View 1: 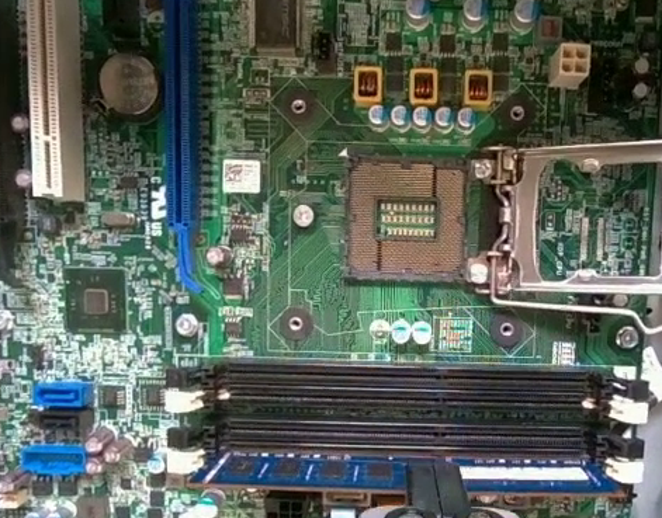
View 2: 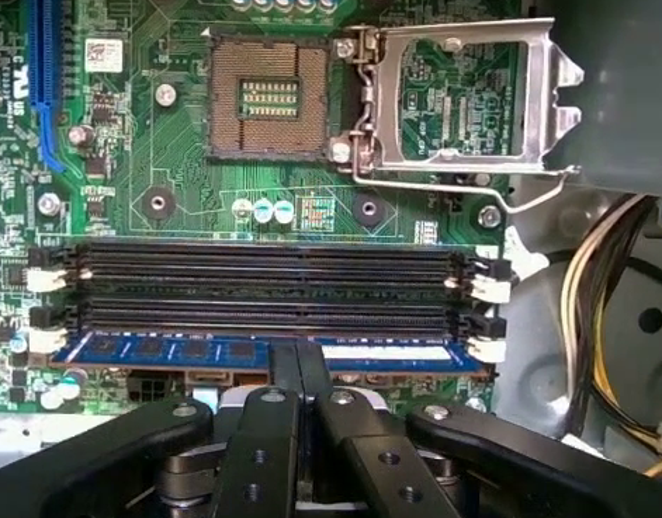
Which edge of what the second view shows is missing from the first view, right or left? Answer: Right
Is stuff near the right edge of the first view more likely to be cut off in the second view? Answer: No
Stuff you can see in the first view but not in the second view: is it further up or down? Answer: Up
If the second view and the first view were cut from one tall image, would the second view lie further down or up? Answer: Down
